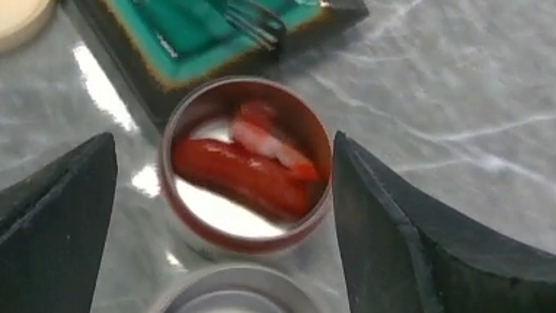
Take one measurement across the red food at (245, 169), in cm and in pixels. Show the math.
Real size ~ 3.5 cm
Edges: (232, 198), (253, 153)
Apparent size = sqrt((253 - 232)**2 + (198 - 153)**2) = 50 px
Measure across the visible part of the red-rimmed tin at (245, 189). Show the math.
Real size ~ 11.7 cm
Edges: (245, 77), (245, 258)
Apparent size = 258 - 77 = 181 px
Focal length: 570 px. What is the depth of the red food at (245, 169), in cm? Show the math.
Depth = focal length * real size / apparent size = 570 * 3.5 / 50 = 39.9 cm
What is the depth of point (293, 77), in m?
0.46
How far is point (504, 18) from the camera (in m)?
0.53
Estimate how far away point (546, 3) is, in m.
0.55
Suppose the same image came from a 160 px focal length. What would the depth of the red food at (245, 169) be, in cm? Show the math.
Depth = focal length * real size / apparent size = 160 * 3.5 / 50 = 11.2 cm
